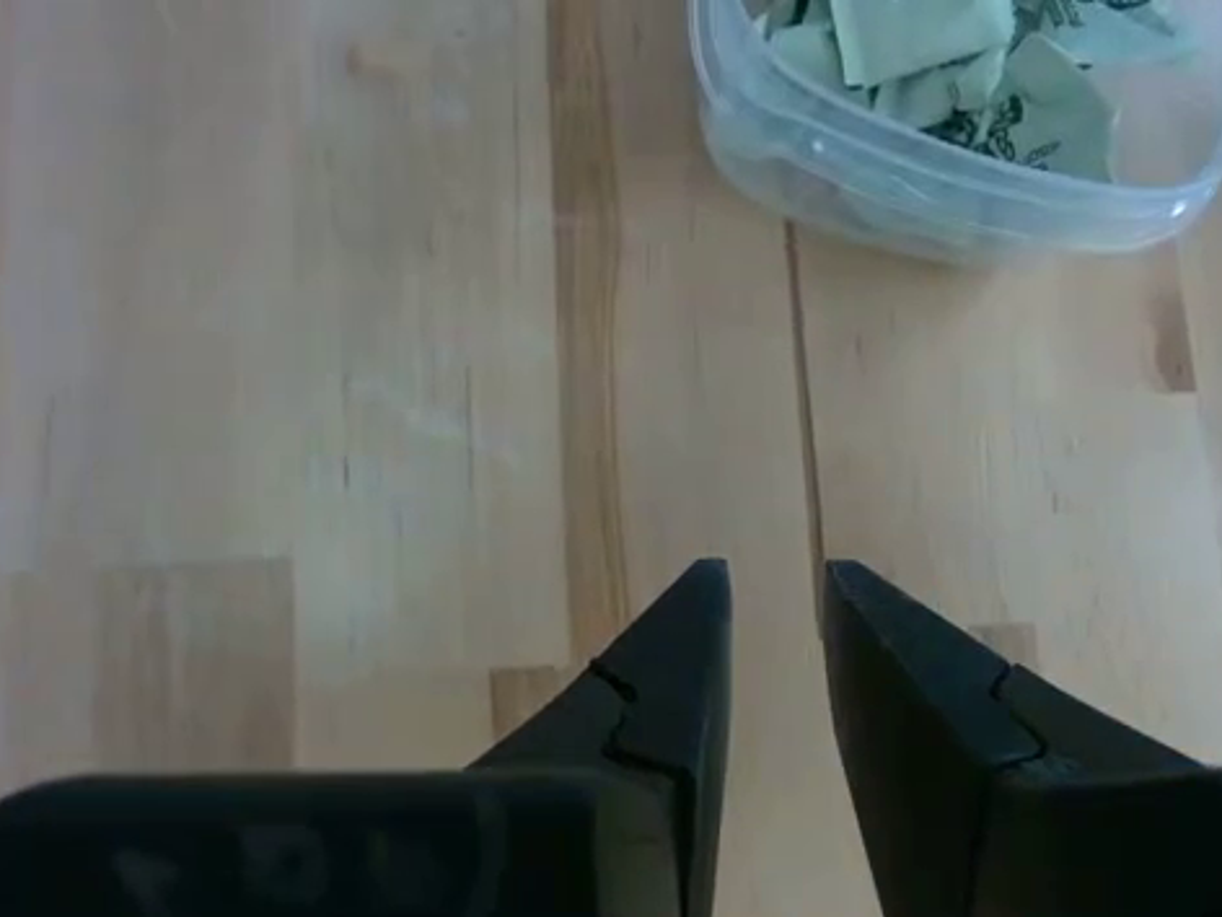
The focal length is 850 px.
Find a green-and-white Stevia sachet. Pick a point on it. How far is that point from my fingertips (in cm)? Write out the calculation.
Where the fingertips would meet: at (797, 609), depth: about 10.9 cm
Green-and-white Stevia sachet: at (902, 37), depth: about 14.7 cm
Forward = object depth - fingertip depth = 14.7 - 10.9 = 3.8 cm
Right of the fingertips: about 2.2 cm
Down from the fingertips: about -9.3 cm
Total distance = sqrt(forward^2 + right^2 + down^2) = sqrt(3.8^2 + 2.2^2 + (-9.3)^2) = 10.3 cm
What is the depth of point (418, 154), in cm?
14.9
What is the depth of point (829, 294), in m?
0.162
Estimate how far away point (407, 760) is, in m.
0.134
